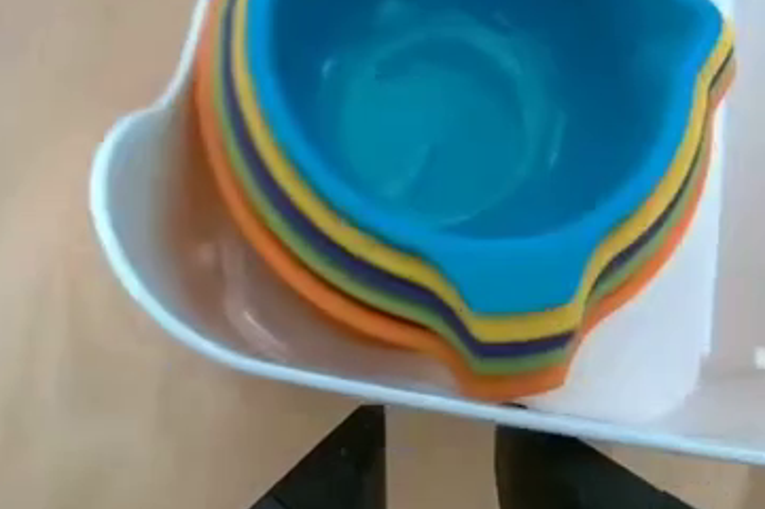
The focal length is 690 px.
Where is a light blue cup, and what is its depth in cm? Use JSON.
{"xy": [482, 66], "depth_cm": 11.7}
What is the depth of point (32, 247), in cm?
15.6
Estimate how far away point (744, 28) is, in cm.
19.3
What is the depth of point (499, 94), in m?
0.12
